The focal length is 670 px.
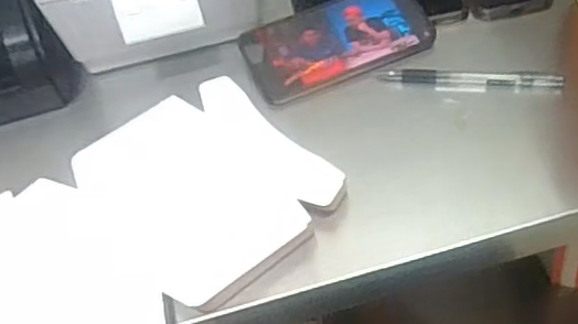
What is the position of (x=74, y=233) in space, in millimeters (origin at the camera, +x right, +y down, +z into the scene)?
(-149, 52, 520)

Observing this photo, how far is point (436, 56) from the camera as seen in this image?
1.960 ft

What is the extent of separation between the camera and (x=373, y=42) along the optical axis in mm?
597

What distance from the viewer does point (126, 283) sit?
0.481 metres

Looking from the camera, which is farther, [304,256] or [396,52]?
[396,52]

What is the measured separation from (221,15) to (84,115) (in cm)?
15.0

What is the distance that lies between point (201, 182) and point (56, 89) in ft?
0.561

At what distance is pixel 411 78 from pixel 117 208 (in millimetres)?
257

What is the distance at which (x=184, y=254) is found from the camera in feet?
1.601

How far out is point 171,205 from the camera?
515 millimetres

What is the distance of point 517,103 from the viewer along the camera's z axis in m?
0.549

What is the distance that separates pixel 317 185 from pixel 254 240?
0.059m

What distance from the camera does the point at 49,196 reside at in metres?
0.538

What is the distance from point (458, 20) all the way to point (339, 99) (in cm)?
14.4

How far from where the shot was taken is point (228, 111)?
559 millimetres

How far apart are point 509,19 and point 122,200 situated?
37.3 cm

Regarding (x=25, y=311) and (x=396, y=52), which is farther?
(x=396, y=52)

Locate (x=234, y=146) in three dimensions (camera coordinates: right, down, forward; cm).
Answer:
(-3.9, -1.2, 53.4)

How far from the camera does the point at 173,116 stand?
1.858 ft

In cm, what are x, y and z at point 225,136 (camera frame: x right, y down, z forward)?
(-4.6, -1.9, 54.3)
